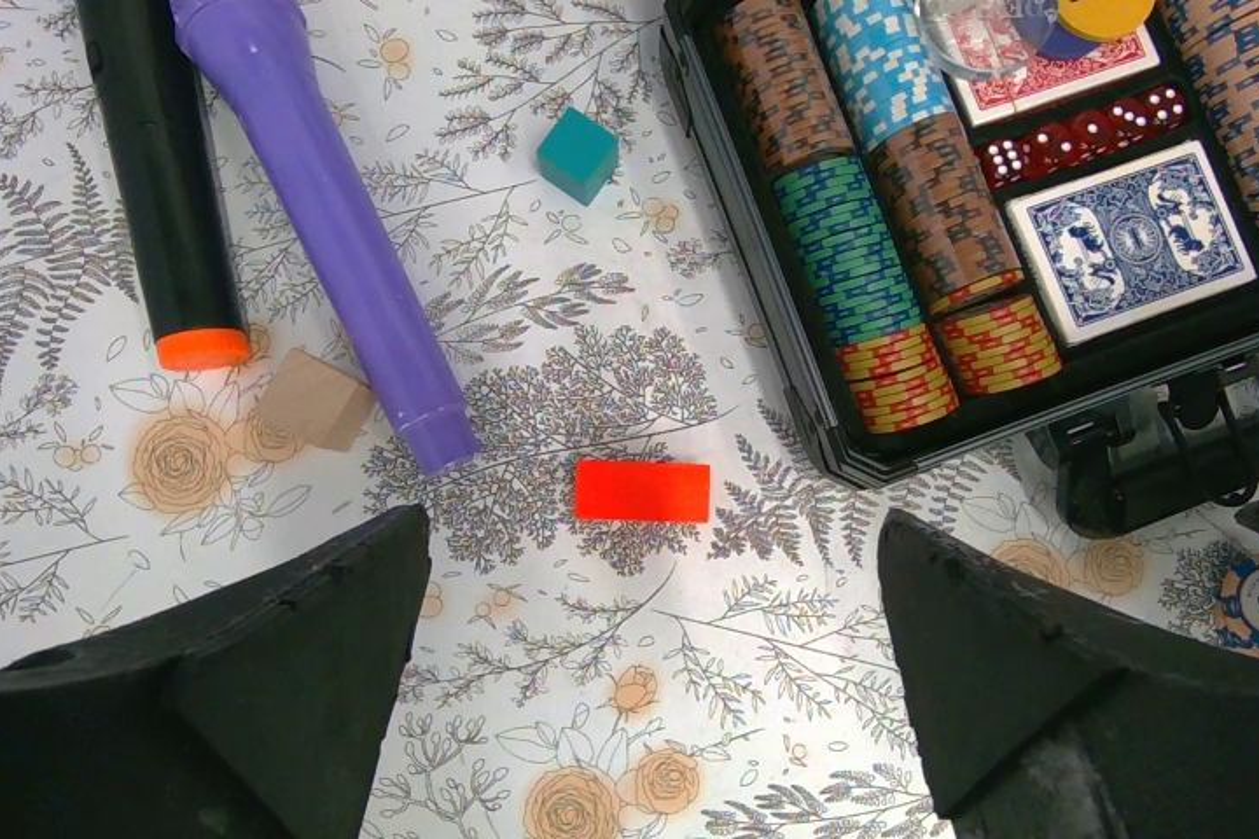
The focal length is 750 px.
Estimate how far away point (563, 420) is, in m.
0.322
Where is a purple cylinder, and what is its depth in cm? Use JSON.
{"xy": [243, 35], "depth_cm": 28.9}
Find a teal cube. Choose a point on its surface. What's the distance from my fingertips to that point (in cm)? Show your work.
Where the fingertips would meet: pixel (646, 522), depth ≈ 14.9 cm
Teal cube: pixel (579, 149), depth ≈ 30.9 cm
Ahead = object depth - fingertip depth = 30.9 - 14.9 = 16.0 cm
Right of the fingertips ≈ -3.0 cm
Down from the fingertips ≈ -13.3 cm
Straight-line distance = √(ahead² + right² + down²) = √(16.0² + (-3.0)² + (-13.3)²) = 21.0 cm
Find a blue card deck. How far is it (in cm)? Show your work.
Pixel: (1130, 236)
Edge pixels: (1106, 172), (1158, 313)
Size in pixels = √((1158 - 1106)² + (313 - 172)²) = 150 px
Real size ≈ 6.3 cm
Distance = focal length · real size / size in pixels = 750 · 6.3 / 150 = 31.5 cm
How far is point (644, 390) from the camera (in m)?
0.325
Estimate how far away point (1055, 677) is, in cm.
8.1
